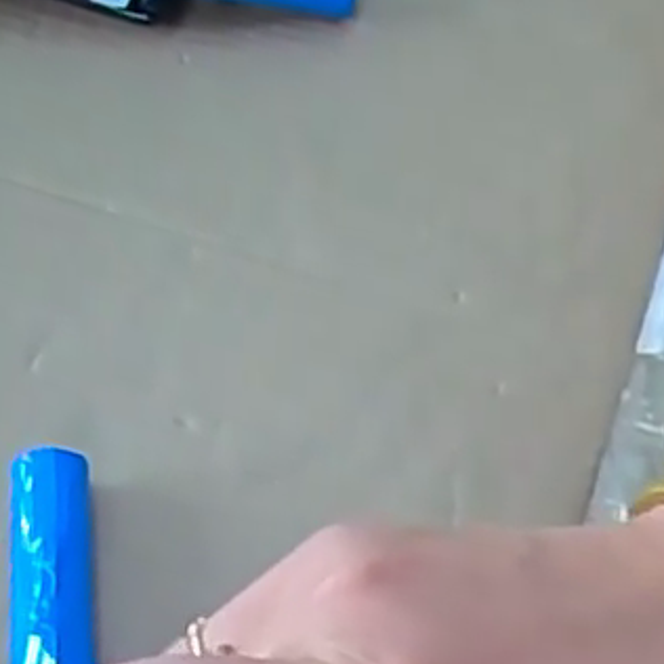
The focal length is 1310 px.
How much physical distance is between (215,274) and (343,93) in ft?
0.287

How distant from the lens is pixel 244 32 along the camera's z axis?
47.6 centimetres

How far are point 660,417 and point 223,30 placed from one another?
210 millimetres

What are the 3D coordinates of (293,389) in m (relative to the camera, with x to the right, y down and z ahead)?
(-0.012, 0.018, 0.398)

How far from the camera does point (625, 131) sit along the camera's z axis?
0.457m

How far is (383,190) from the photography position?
0.430 m

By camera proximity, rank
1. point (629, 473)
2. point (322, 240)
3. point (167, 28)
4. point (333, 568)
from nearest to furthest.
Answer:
point (333, 568) → point (629, 473) → point (322, 240) → point (167, 28)

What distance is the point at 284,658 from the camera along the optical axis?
0.217 m

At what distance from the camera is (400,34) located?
1.592 feet

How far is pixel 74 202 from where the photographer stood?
0.437 metres

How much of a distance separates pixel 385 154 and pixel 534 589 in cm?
23.4

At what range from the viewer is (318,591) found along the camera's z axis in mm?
227

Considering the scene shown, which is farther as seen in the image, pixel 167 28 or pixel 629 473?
pixel 167 28

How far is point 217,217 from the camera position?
431 millimetres

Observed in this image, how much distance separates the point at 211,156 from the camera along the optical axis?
0.445 m

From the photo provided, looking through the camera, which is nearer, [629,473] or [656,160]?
[629,473]

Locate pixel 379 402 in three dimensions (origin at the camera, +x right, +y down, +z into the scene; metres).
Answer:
(0.014, 0.021, 0.397)

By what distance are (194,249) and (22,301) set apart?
0.058 metres

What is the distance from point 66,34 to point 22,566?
0.706 ft

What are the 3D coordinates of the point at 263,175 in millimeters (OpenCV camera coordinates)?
(-23, -53, 440)

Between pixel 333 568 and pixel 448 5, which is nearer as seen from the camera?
pixel 333 568

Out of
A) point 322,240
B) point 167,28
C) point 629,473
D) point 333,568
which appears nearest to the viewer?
point 333,568

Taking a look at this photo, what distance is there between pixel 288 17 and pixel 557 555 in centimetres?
28.6
